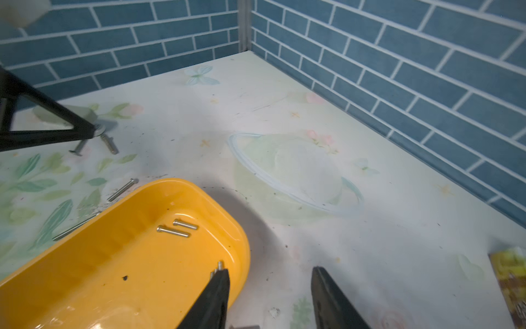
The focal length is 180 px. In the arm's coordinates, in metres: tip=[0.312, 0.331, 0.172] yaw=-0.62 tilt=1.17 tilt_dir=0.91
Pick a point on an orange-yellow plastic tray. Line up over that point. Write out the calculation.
Orange-yellow plastic tray: pixel (68, 290)
Going straight down, the gripper lands at: (253, 311)
Error right in the image ≈ -0.204 m
Error up in the image ≈ 0.013 m
Image right, in the arm's axes = (cos(yaw), sin(yaw)) = (cos(-0.62), sin(-0.62)) = (0.814, -0.581)
Image up, in the arm's axes = (-sin(yaw), cos(yaw)) = (0.581, 0.814)
Move = error right × image right + error up × image up = -0.204 × (0.814, -0.581) + 0.013 × (0.581, 0.814) = (-0.159, 0.129) m
New position = tip + move = (0.312, 0.331) + (-0.159, 0.129) = (0.153, 0.460) m
Distance to move = √((-0.159)² + 0.129²) = 0.205 m
Lined up before the move (within 0.02 m)? 0.205 ≥ 0.02, so no
